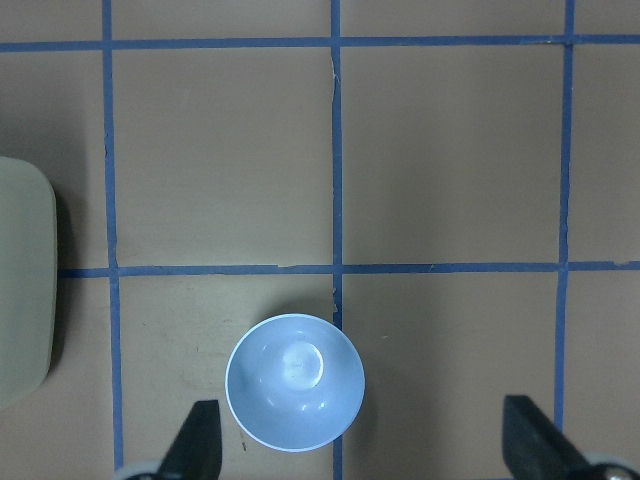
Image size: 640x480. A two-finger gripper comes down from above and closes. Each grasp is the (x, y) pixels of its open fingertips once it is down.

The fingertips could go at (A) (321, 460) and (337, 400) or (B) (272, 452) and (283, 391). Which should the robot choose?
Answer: B

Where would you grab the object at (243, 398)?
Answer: [[307, 386], [381, 400]]

